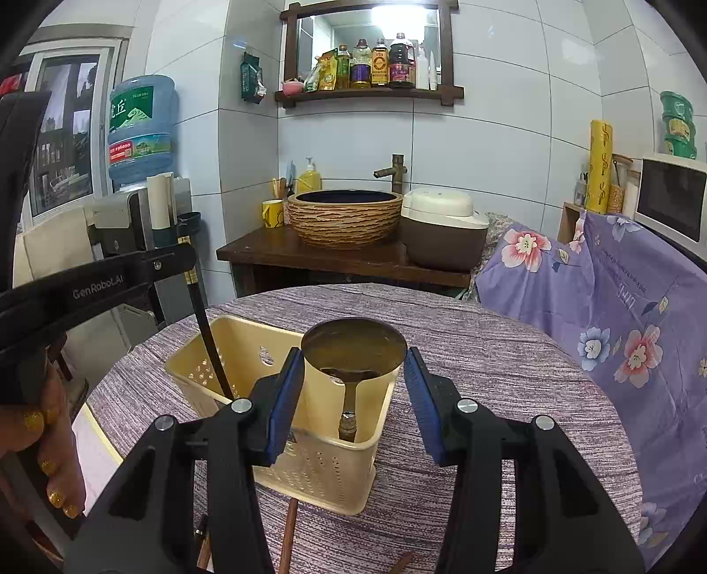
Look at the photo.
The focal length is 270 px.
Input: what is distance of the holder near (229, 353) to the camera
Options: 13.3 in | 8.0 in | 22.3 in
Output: 8.0 in
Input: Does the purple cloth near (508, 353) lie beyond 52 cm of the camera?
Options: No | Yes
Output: No
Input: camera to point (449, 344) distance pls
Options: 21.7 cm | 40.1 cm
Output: 40.1 cm
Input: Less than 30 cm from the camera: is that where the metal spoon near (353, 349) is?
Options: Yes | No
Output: Yes
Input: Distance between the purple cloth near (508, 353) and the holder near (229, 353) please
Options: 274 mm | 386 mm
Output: 386 mm
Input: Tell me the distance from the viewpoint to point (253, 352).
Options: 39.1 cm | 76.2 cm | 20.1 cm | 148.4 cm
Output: 20.1 cm
